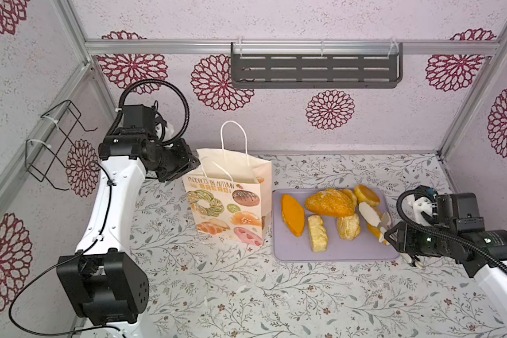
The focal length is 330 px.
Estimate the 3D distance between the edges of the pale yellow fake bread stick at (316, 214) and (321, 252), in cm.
11.2
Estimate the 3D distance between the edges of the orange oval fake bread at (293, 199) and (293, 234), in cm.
11.1
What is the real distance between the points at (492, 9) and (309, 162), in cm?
68.3
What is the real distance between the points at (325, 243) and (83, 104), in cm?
79.7
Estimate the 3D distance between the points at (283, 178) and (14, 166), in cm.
74.6
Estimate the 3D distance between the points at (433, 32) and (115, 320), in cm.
104.6
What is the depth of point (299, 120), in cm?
118.3
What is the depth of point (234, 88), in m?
1.092
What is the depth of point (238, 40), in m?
0.927
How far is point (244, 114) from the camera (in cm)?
115.9
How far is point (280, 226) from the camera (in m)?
1.031
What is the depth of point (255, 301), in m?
0.886
